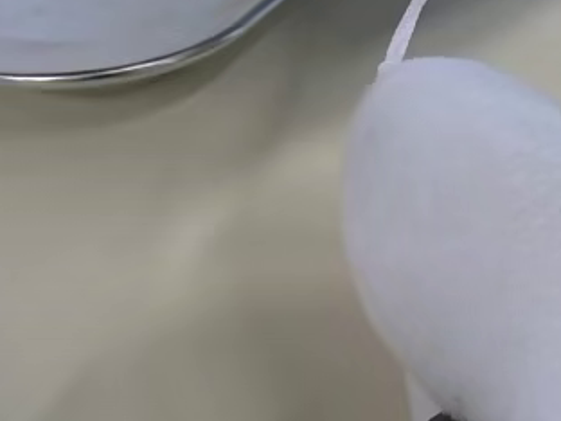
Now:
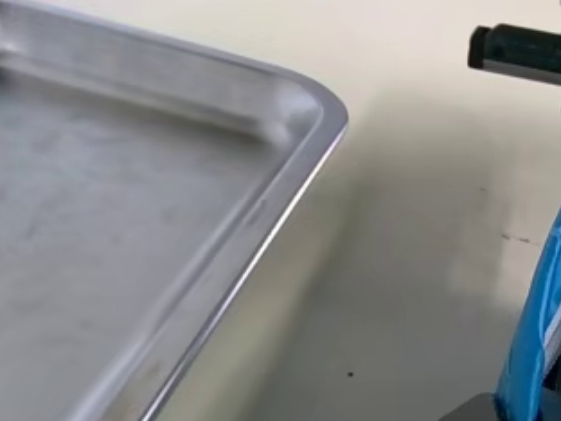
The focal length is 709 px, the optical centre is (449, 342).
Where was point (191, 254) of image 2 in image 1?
out of view
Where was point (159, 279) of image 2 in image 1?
out of view
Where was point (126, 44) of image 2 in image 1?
out of view
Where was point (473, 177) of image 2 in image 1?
out of view
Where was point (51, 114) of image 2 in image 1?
out of view
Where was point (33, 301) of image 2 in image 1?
out of view
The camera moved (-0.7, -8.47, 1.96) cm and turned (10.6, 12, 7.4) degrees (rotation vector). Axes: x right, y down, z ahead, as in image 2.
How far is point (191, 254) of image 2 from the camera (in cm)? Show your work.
Match in image 1: out of view, so can't triangulate
Estimated depth ≈ 24.8 cm
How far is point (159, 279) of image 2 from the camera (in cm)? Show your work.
Match in image 1: out of view, so can't triangulate
Estimated depth ≈ 23.6 cm
